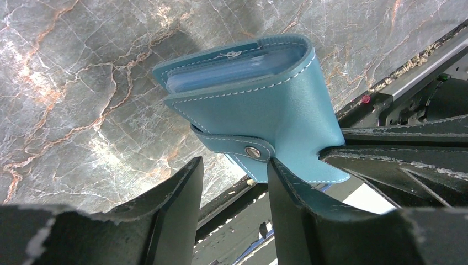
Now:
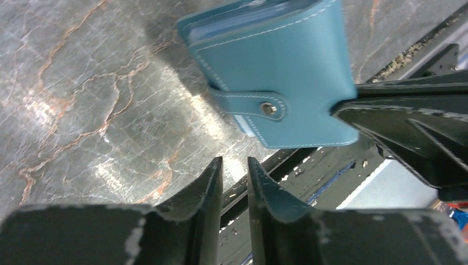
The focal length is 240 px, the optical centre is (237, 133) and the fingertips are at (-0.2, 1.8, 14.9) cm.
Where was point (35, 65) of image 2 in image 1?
[20, 50]
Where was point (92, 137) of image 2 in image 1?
[86, 132]
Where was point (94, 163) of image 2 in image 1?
[87, 160]
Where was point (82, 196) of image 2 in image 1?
[74, 193]
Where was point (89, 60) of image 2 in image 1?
[82, 47]
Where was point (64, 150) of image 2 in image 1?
[54, 146]
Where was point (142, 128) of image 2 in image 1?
[140, 124]
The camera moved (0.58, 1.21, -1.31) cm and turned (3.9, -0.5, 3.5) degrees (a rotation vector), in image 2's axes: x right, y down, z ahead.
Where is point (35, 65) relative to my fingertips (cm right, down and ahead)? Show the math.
Same point in image 1: (20, 50)
Lens distortion: small
With the camera's turn undone = (20, 50) rotated by (-3.9, 0.5, -3.5) degrees = (24, 81)
Shift in y = 81 − 65 = 16 px
Pixels from centre = 81 − 133 = -52 px
Depth = (focal length × move down − pixels from centre × move ahead) ÷ shift = (240 × 1.21 − (-52) × (-1.31)) ÷ 16 = (290.4 − 68.12) ÷ 16 = 222.28 ÷ 16 = 13.9 cm
Right of the camera ≈ -11.9 cm
Down from the camera ≈ -4.0 cm
From the fingertips = (right, down, depth) − fingertips = (-11.9, -4.0, 13.9) − (-0.2, 1.8, 14.9) = (-11.7, -5.8, -1.0) cm
Would closing now pinch that exact spot? no
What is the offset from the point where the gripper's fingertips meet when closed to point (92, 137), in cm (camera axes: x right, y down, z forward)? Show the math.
Same point in image 1: (86, 132)
Lens distortion: small
With the camera's turn undone = (86, 132) rotated by (-3.9, 0.5, -3.5) degrees = (89, 157)
Shift in y = 157 − 137 = 20 px
Pixels from centre = 157 − 133 = 24 px
Depth = (focal length × move down − pixels from centre × move ahead) ÷ shift = (240 × 1.21 − 24 × (-1.31)) ÷ 20 = (290.4 − (-31.44)) ÷ 20 = 321.84 ÷ 20 = 16.1 cm
Right of the camera = (x − centre x) × depth ÷ focal length = (92 − 237) × 16.1 ÷ 240 = -9.7 cm
Down from the camera = (y − centre y) × depth ÷ focal length = (137 − 133) × 16.1 ÷ 240 = 0.3 cm
From the fingertips = (right, down, depth) − fingertips = (-9.7, 0.3, 16.1) − (-0.2, 1.8, 14.9) = (-9.5, -1.5, 1.2) cm
Would closing now pinch that exact spot? no
